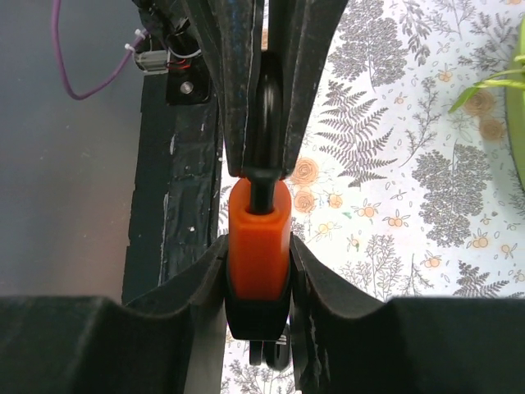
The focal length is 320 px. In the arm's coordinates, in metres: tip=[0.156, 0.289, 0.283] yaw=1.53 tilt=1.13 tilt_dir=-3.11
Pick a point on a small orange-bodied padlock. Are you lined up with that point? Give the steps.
Small orange-bodied padlock: pixel (258, 238)
Going straight down, the gripper lands at: (259, 242)
Gap right in the picture ≈ 0.009 m
Gap up in the picture ≈ -0.006 m
Picture right, in the arm's axes = (cos(yaw), sin(yaw)) = (cos(1.53), sin(1.53)) = (0.041, 0.999)
Picture up, in the arm's axes = (-sin(yaw), cos(yaw)) = (-0.999, 0.041)
Move = gap right * picture right + gap up * picture up = 0.009 * (0.041, 0.999) + (-0.006) * (-0.999, 0.041) = (0.006, 0.009) m
Goal = tip + move = (0.156, 0.289) + (0.006, 0.009) = (0.162, 0.298) m
Distance to move = sqrt(0.006^2 + 0.009^2) = 0.011 m
Lined up (within 0.02 m)? 0.011 < 0.02, so yes
